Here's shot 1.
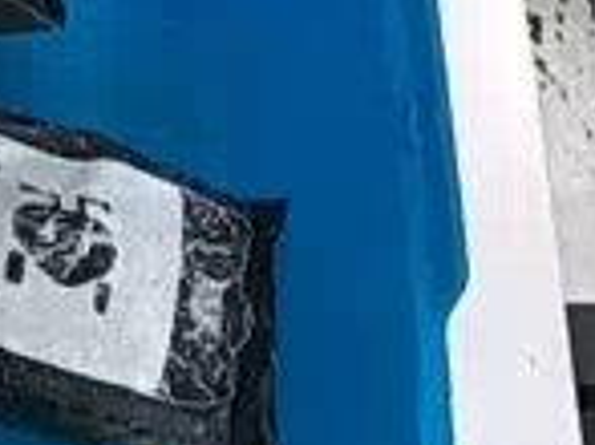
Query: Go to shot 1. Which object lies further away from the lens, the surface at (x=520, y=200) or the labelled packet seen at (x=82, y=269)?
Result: surface at (x=520, y=200)
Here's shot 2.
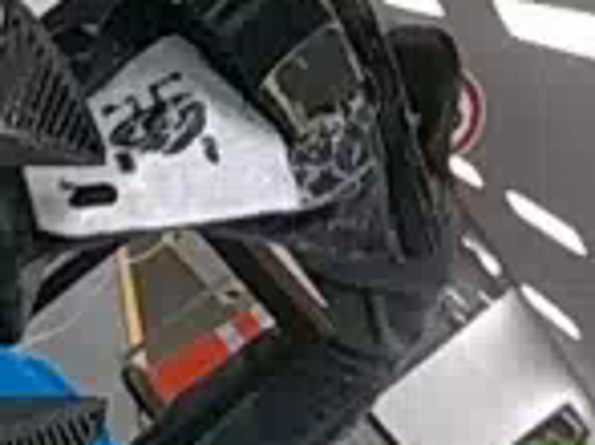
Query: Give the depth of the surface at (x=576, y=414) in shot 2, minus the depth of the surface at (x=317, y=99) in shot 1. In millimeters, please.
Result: 6658
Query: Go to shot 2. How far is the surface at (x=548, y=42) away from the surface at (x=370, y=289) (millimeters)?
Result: 3325
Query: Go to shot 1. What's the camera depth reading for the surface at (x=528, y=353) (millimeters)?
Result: 384
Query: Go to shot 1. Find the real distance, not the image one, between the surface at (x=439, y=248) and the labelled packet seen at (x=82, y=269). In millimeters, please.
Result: 98
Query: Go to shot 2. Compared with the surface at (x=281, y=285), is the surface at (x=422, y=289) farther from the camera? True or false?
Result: True.
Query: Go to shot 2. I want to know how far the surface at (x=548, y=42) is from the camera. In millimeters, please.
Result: 4546
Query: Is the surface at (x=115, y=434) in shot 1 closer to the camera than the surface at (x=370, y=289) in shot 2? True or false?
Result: True.
